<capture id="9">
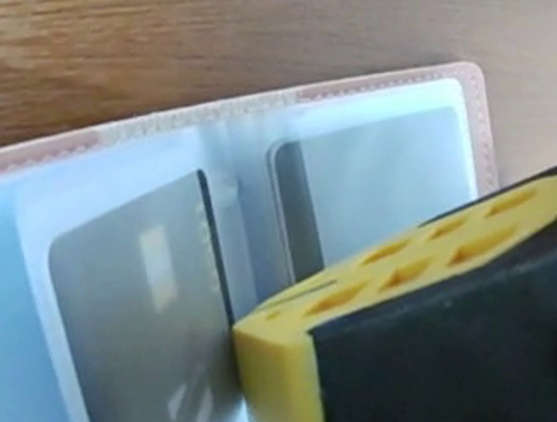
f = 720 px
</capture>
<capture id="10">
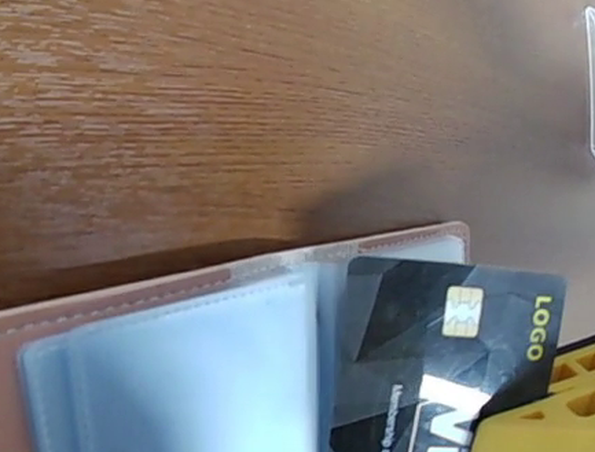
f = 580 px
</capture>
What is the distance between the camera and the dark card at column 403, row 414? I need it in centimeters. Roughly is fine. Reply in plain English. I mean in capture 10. Roughly 12cm from the viewpoint.
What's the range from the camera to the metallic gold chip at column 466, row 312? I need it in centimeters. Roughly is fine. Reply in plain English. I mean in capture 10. Maybe 12cm.
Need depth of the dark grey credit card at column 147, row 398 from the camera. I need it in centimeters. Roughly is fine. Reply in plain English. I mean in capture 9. It's 10cm away.
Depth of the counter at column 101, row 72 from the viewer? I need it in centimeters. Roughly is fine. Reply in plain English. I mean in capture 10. Looks like 10cm.
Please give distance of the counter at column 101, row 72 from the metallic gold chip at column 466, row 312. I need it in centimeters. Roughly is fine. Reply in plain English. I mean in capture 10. Estimated: 9cm.
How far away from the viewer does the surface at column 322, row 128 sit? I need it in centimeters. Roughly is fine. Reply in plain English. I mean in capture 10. It's about 14cm away.
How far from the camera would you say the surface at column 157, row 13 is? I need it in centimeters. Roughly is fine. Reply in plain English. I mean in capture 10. It's roughly 11cm from the lens.
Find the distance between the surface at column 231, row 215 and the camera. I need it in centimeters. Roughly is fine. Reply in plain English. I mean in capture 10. Estimated at 12cm.
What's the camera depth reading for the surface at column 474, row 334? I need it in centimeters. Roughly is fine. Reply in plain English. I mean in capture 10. The depth is 12cm.
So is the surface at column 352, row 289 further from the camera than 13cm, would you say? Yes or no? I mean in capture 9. no
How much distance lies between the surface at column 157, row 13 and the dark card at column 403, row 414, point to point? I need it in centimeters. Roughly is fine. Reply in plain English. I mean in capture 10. Best guess: 10cm.
